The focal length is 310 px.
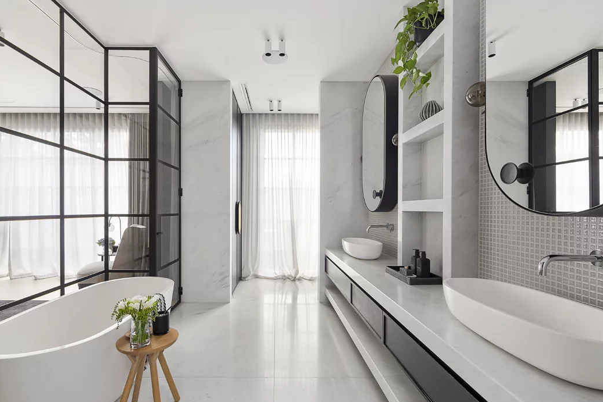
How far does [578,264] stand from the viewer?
1.12 metres

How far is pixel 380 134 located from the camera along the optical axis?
2.88m

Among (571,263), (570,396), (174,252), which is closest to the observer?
(570,396)

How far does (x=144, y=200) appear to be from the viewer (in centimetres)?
277

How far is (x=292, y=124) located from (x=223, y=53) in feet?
6.35

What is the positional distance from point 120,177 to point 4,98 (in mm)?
1139

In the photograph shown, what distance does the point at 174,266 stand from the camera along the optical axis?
3212mm

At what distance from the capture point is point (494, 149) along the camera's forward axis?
4.59ft

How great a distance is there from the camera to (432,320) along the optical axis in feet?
3.81

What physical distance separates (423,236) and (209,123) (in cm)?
259

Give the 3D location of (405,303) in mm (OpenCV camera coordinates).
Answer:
(454, 458, 1372)

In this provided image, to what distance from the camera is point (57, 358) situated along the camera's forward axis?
123 centimetres

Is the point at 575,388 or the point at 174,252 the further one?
the point at 174,252

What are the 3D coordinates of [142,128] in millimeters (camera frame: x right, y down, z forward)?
(-1488, -668, 2772)

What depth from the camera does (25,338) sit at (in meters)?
1.61

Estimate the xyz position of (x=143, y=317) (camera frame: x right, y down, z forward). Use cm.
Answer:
(-79, 59, 145)

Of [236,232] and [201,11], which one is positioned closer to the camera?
[201,11]

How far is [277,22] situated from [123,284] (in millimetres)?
2414

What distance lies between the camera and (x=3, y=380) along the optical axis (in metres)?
1.13

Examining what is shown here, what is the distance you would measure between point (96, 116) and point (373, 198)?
2609 millimetres

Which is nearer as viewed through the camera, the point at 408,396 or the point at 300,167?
the point at 408,396

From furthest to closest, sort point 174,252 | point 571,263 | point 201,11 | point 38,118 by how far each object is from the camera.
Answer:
point 174,252
point 201,11
point 38,118
point 571,263

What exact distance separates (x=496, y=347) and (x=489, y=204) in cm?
83
